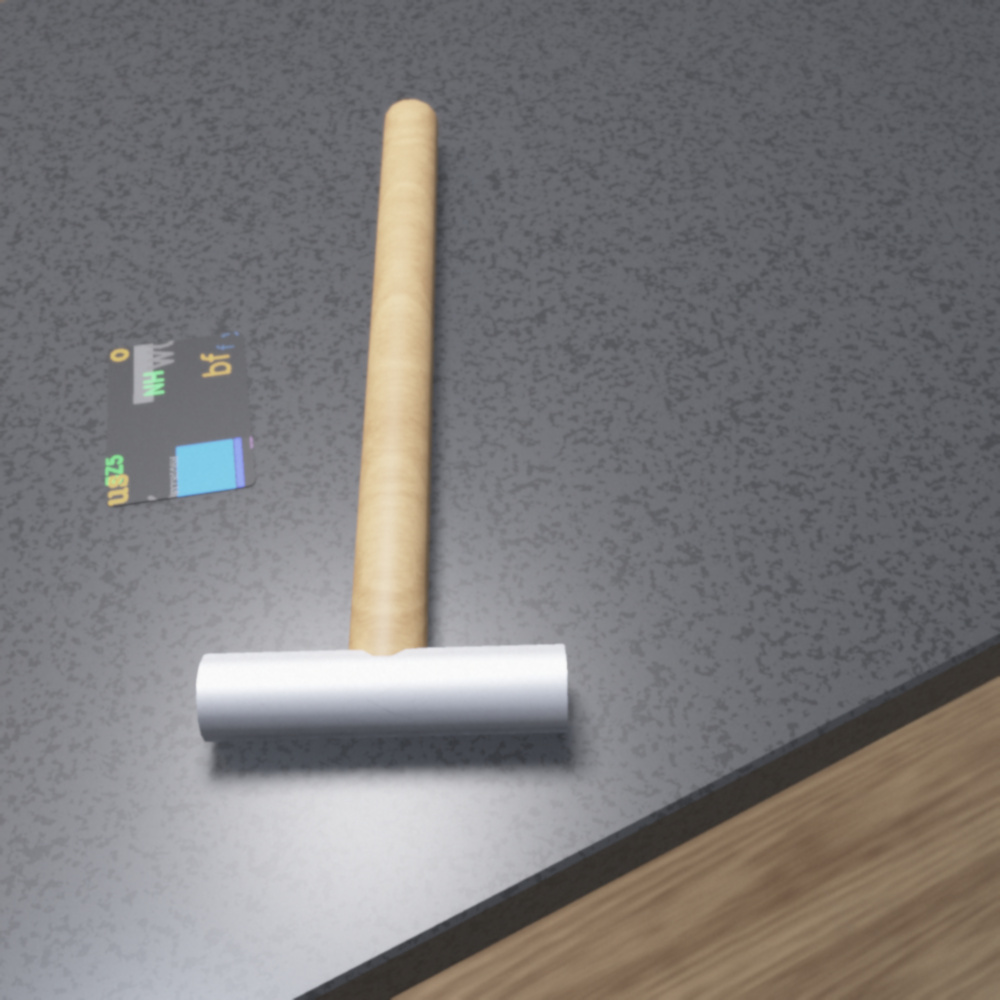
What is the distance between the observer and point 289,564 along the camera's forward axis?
0.458m

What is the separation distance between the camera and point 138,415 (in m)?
0.507

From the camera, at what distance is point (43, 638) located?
1.442 feet

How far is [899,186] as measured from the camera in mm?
597

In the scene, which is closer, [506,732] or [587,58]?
[506,732]

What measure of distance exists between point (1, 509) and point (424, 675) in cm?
18.4

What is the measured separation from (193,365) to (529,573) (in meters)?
0.169

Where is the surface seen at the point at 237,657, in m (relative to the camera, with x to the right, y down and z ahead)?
(-0.080, 0.048, 0.403)

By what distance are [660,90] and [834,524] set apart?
0.285 m

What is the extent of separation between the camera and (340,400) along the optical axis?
0.512 meters

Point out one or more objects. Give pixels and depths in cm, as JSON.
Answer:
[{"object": "card", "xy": [178, 420], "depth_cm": 50.5}]

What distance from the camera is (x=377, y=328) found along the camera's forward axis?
19.92 inches

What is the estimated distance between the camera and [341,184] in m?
0.606

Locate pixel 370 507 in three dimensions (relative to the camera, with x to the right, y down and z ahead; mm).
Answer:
(-43, 3, 444)

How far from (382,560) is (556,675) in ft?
0.233

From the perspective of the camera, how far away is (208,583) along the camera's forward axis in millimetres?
453

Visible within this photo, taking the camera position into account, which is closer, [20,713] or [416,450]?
[20,713]

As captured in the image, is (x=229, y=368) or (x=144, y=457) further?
(x=229, y=368)
